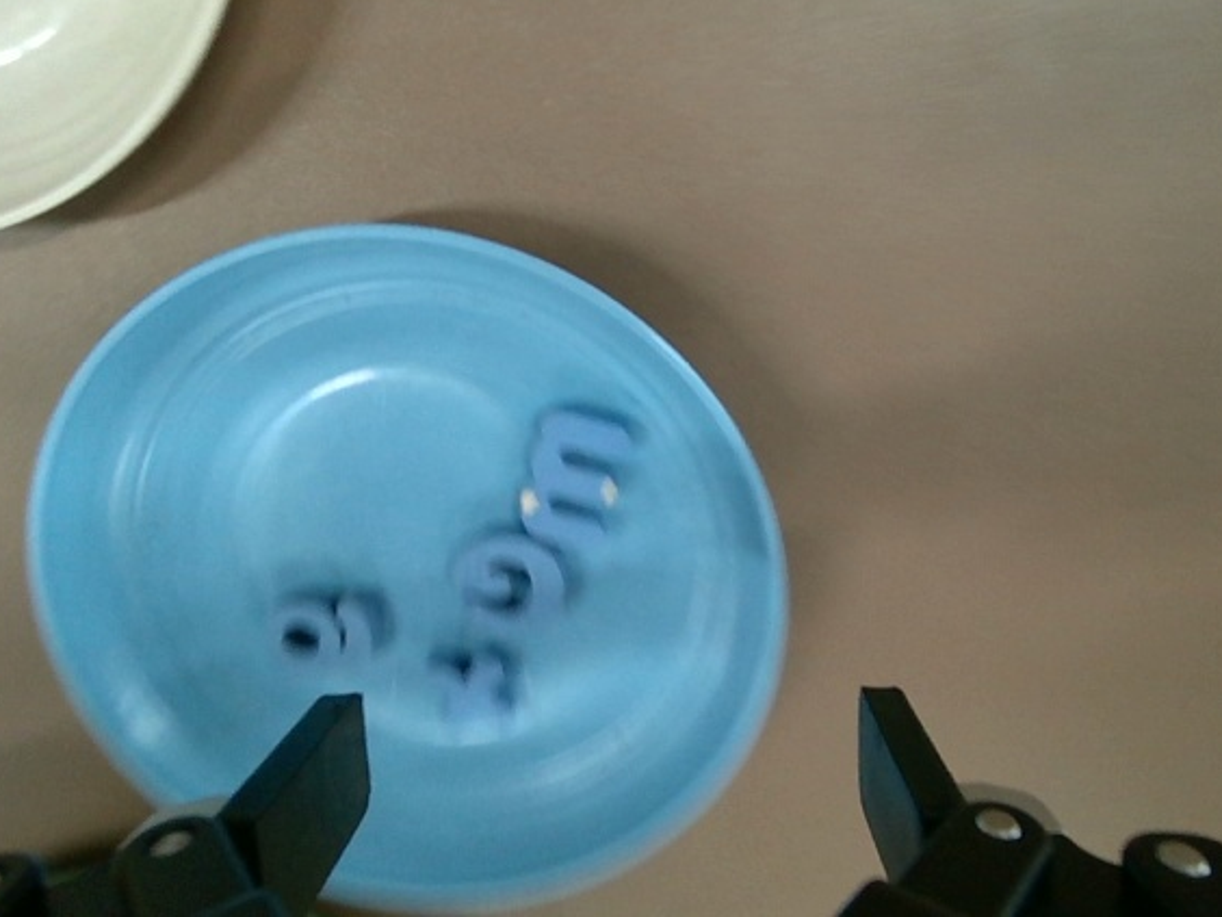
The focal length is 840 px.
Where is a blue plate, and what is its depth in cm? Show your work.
Position in the image: (165, 373)
Edges: (72, 379), (746, 750)
Apparent size = √((746 - 72)² + (750 - 379)²) = 769 px
Real size ≈ 19.7 cm
Depth = focal length · real size / apparent size = 840 · 19.7 / 769 = 21.5 cm
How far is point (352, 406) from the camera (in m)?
0.23
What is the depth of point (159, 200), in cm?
21.7
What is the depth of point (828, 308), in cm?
22.3
